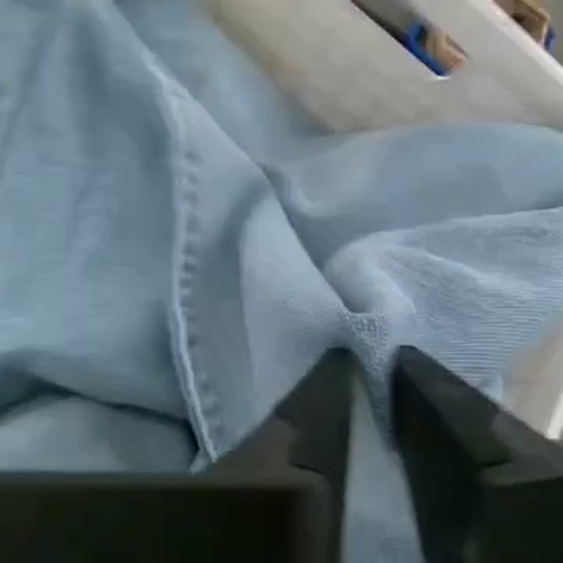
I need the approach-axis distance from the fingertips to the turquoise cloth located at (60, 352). about 1.8 in
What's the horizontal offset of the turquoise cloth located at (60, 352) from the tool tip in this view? left 3.6 in
